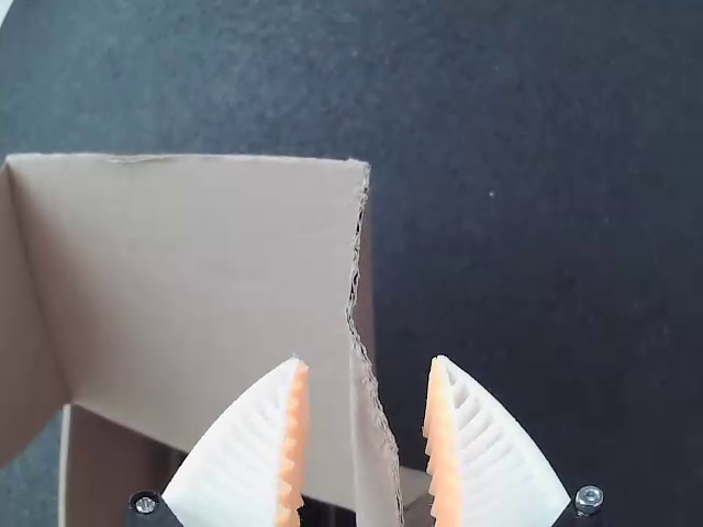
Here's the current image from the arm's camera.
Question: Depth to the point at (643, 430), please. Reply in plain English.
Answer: The depth of the point at (643, 430) is 9.8 inches.

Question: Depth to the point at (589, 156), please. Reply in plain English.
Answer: The depth of the point at (589, 156) is 11.1 inches.

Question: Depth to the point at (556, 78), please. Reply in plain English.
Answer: The depth of the point at (556, 78) is 11.5 inches.

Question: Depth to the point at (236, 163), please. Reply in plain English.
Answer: The depth of the point at (236, 163) is 6.8 inches.

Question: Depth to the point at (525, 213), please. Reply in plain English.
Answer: The depth of the point at (525, 213) is 11.4 inches.

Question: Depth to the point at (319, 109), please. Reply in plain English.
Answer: The depth of the point at (319, 109) is 13.4 inches.

